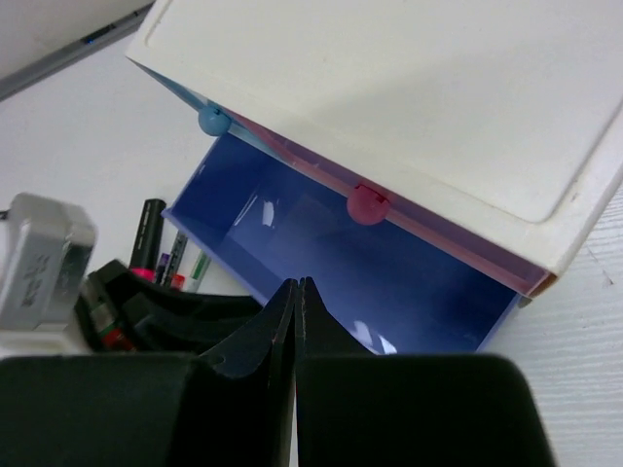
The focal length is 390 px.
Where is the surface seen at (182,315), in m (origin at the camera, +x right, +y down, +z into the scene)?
(-0.077, 0.047, 0.226)

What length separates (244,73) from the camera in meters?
0.17

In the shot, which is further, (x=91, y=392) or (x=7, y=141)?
(x=7, y=141)

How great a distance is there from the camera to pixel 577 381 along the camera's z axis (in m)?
0.22

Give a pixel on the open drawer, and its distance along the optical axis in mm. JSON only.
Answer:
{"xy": [331, 263], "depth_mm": 303}

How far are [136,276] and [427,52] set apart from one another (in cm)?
18.5

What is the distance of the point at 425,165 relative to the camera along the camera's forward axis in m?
0.13

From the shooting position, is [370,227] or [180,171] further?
[180,171]

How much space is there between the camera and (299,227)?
32.3cm

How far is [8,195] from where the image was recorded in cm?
52.4

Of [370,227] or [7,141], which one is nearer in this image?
[370,227]

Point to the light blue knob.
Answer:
(212, 121)

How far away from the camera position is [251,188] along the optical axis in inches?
13.67

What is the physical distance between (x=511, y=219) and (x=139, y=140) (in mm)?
423

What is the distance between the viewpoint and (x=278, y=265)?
1.058ft

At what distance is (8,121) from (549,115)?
2.351ft

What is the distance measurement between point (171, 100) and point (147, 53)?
24.5cm

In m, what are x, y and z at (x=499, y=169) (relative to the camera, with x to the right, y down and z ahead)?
(0.060, -0.022, 0.124)

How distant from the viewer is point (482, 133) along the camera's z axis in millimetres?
127
